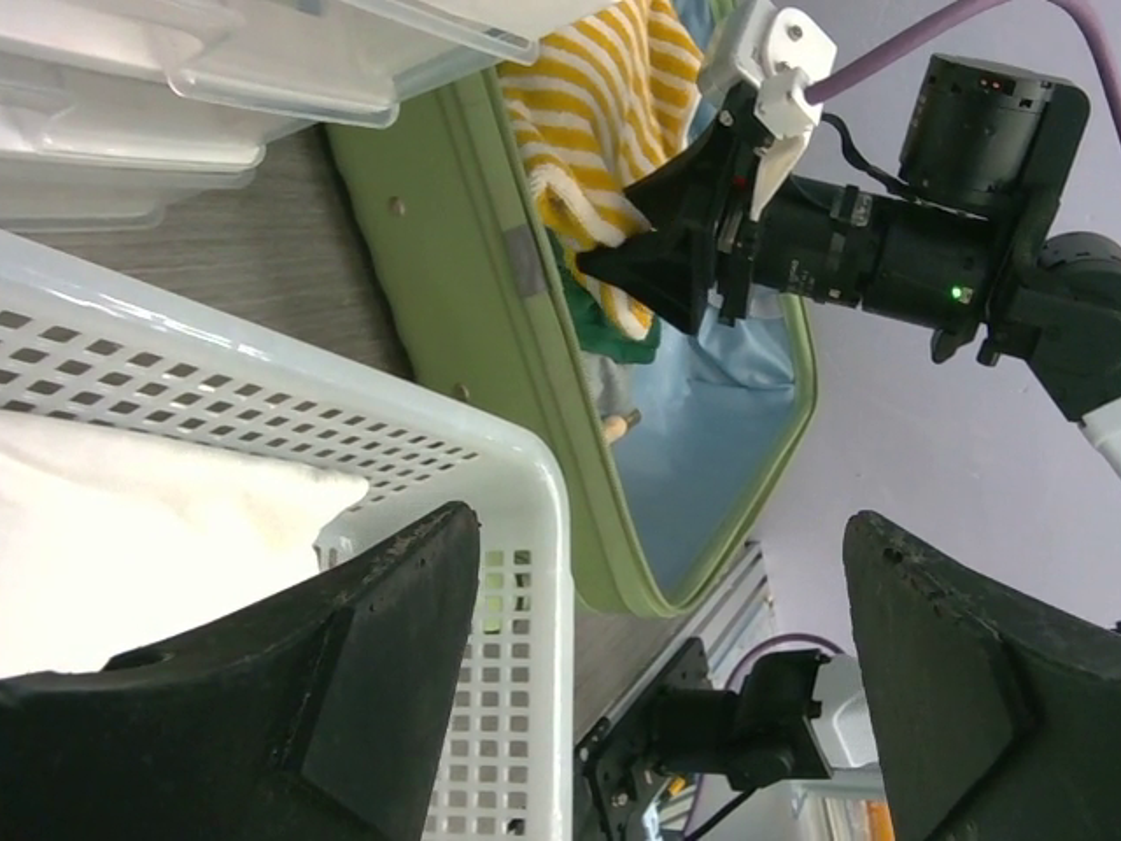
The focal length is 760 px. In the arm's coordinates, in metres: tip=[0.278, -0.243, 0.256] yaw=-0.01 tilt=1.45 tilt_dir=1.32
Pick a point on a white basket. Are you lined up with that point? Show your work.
White basket: pixel (60, 340)
Spot straight below the gripper: (80, 606)
Gap right in the image ≈ -0.051 m
Gap up in the image ≈ 0.054 m
Image right, in the arm's axes = (cos(yaw), sin(yaw)) = (cos(-0.01), sin(-0.01)) = (1.000, -0.010)
Image up, in the arm's axes = (-sin(yaw), cos(yaw)) = (0.010, 1.000)
Move = gap right × image right + gap up × image up = -0.051 × (1.000, -0.010) + 0.054 × (0.010, 1.000) = (-0.050, 0.055) m
Target = tip + move = (0.278, -0.243) + (-0.050, 0.055) = (0.228, -0.188) m
Length of the move = √((-0.050)² + 0.055²) = 0.074 m
Lined up (within 0.02 m)? 0.074 ≥ 0.02, so no
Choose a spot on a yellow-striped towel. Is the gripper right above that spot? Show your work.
Yellow-striped towel: pixel (601, 104)
Spot straight below the gripper: (80, 606)
Gap right in the image ≈ 0.096 m
Gap up in the image ≈ 0.246 m
Image right, in the arm's axes = (cos(yaw), sin(yaw)) = (cos(-0.01), sin(-0.01)) = (1.000, -0.010)
Image up, in the arm's axes = (-sin(yaw), cos(yaw)) = (0.010, 1.000)
Move = gap right × image right + gap up × image up = 0.096 × (1.000, -0.010) + 0.246 × (0.010, 1.000) = (0.098, 0.245) m
Target = tip + move = (0.278, -0.243) + (0.098, 0.245) = (0.376, 0.002) m
Length of the move = √(0.098² + 0.245²) = 0.264 m
Lined up (within 0.02 m)? 0.264 ≥ 0.02, so no
